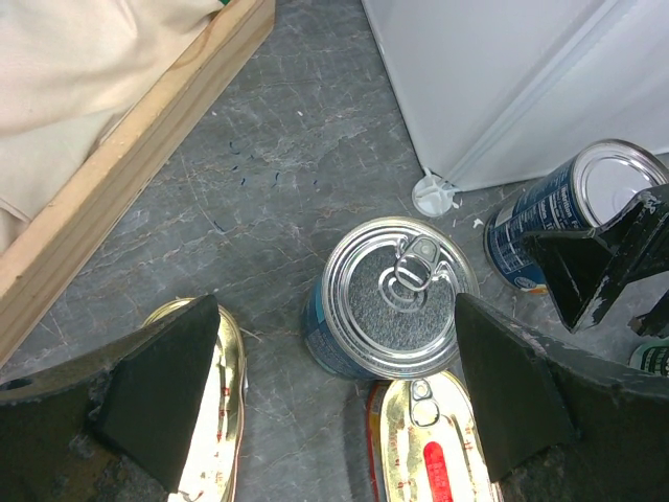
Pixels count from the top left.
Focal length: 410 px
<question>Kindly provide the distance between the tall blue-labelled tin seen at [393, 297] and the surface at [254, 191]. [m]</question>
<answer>0.167 metres</answer>
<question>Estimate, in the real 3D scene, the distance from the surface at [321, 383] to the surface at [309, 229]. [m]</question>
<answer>0.118 metres</answer>
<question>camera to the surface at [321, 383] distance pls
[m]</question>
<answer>0.295 metres</answer>
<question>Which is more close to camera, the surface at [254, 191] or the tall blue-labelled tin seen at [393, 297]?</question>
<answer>The tall blue-labelled tin seen at [393, 297]</answer>
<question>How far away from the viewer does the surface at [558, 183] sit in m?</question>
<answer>0.272 metres</answer>
